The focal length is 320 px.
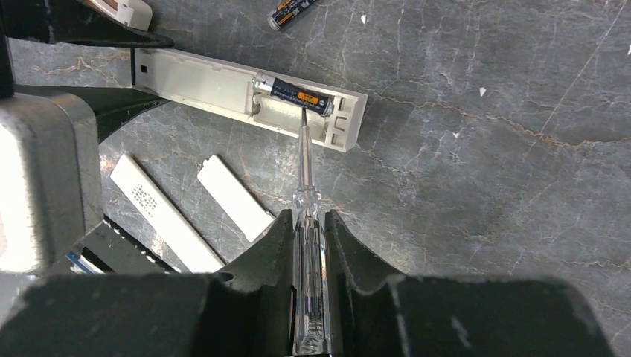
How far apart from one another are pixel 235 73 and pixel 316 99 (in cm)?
5.1

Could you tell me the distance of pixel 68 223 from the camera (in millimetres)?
80

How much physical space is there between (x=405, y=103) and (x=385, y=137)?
0.021 m

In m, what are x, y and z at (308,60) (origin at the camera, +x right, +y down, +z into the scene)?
(-0.003, -0.069, 0.187)

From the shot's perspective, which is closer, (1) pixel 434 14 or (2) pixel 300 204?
(2) pixel 300 204

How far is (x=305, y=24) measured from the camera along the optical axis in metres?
0.184

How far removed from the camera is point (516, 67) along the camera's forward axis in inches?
5.97

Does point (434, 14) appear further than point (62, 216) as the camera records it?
Yes

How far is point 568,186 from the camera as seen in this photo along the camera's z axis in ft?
0.501

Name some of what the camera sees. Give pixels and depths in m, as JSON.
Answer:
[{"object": "thin grey-shafted screwdriver", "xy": [304, 141], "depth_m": 0.150}, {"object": "orange label", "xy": [307, 97], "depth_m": 0.164}]

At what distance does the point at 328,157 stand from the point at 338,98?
1.62 inches

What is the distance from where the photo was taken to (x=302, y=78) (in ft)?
0.625

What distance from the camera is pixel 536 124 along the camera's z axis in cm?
15.3

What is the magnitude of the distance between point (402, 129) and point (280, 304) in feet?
0.428

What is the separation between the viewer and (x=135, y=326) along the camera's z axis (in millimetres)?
31

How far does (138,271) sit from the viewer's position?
27.5cm

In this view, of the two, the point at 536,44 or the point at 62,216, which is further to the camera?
the point at 536,44

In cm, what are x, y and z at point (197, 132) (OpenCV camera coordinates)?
(-8.2, -3.3, 22.5)
